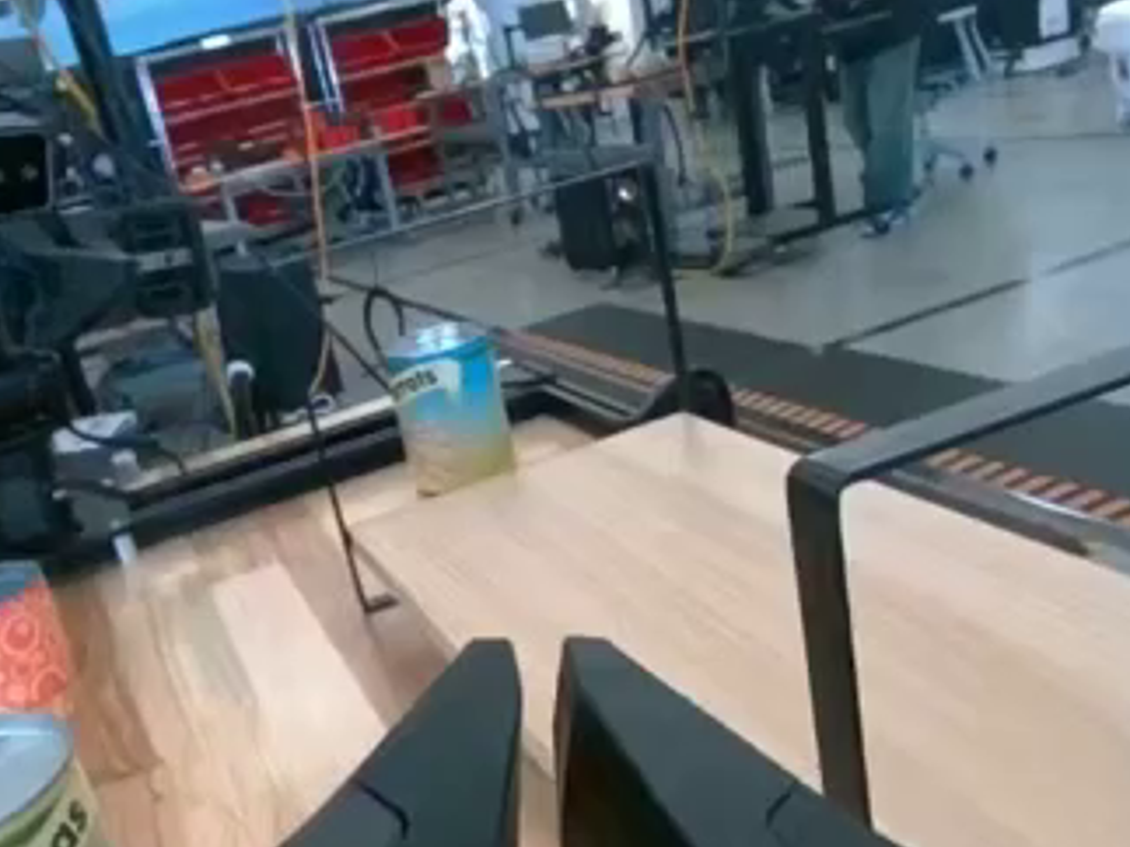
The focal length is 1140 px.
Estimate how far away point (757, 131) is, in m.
4.395
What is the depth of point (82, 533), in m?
0.746
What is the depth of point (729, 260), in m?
4.371
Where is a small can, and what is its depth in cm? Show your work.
Pixel: (453, 407)
Edges: (401, 417), (503, 394)
Size in pixels = sqrt((503 - 401)^2 + (417 - 394)^2) = 105 px
Real size: about 6.3 cm
Distance = focal length * real size / size in pixels = 1140 * 6.3 / 105 = 68.4 cm
